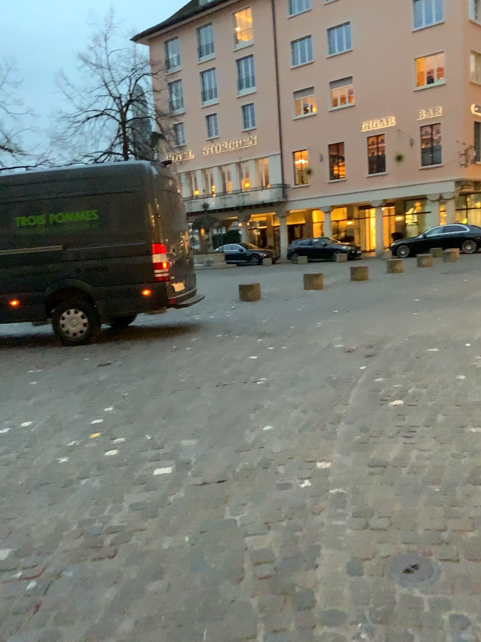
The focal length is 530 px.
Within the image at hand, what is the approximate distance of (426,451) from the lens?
3.20m

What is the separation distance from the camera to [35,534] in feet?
8.64

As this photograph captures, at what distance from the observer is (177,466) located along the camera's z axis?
3.30m

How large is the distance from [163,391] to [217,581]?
9.74 feet

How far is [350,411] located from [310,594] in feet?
7.09

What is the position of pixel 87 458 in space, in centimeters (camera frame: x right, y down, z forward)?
(-101, 97, 355)

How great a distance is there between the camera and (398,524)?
2.42 metres

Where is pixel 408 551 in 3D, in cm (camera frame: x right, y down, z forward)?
(70, 99, 220)

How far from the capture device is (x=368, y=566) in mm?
2131

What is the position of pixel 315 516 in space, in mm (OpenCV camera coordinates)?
(366, 972, 2549)

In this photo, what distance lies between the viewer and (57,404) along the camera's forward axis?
486cm

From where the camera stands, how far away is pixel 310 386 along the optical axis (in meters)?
4.78

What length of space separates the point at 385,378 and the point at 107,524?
9.72 ft

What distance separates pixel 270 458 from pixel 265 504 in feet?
1.88

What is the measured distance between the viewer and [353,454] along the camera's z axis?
3262 mm

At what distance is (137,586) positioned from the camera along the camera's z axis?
2.13 metres

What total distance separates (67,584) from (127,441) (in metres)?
1.62
